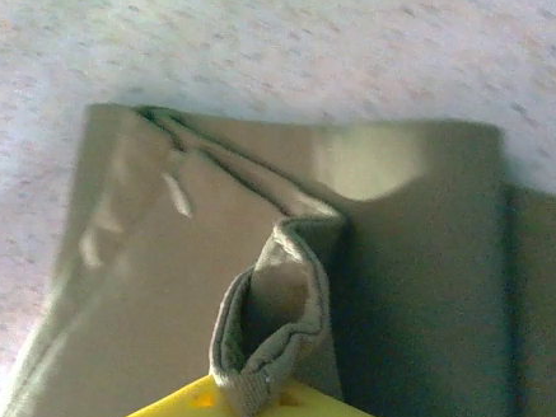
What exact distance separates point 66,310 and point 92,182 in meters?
0.060

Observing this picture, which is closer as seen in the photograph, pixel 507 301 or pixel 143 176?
pixel 507 301

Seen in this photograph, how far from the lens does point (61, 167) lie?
0.250 metres

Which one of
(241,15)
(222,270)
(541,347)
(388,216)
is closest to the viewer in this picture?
(541,347)

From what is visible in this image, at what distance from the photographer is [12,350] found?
0.848 feet

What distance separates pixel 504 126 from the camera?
0.141 m

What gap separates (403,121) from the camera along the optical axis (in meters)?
0.155

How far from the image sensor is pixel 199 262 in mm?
183

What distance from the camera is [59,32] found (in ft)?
0.868

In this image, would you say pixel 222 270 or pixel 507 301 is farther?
pixel 222 270

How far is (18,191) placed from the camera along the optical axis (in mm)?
271

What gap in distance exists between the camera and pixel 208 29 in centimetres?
20.5

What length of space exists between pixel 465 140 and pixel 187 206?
100mm

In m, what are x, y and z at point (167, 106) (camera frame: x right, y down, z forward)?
(-0.048, -0.044, 0.213)

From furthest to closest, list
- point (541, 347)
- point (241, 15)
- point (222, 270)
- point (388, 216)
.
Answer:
point (241, 15)
point (222, 270)
point (388, 216)
point (541, 347)

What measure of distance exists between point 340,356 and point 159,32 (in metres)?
0.160

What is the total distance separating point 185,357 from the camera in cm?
17.9

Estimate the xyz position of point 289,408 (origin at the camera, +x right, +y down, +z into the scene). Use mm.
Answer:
(2, 31, 76)

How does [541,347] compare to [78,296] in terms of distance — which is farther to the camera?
[78,296]

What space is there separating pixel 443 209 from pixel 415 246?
0.013m

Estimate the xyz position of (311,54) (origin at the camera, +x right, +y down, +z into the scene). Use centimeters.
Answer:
(1.1, -5.4, 17.7)

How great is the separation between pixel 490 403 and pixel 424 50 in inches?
4.00

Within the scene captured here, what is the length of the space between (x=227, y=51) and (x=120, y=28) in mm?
72
